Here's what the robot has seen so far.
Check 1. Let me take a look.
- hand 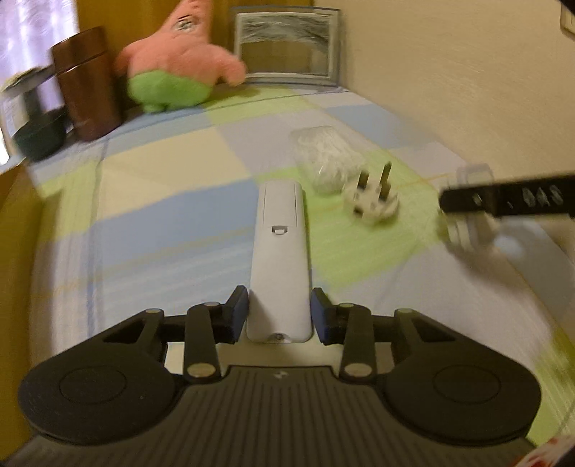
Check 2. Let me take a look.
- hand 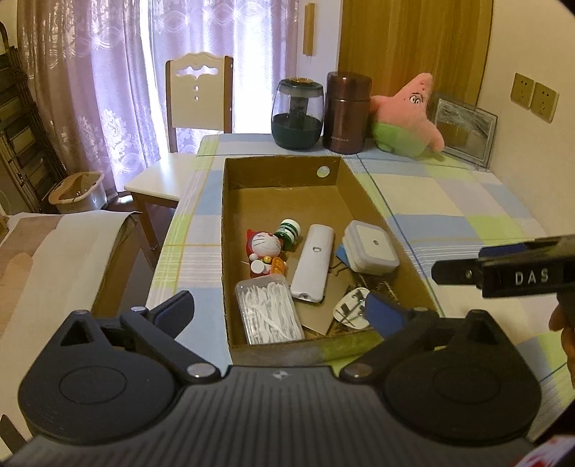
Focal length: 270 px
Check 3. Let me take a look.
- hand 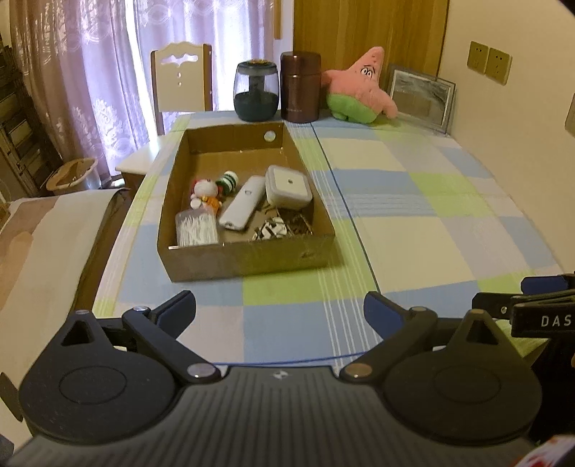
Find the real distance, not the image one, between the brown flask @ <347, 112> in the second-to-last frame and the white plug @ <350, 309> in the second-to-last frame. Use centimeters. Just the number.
46.1
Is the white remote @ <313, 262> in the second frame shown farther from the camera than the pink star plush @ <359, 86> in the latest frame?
no
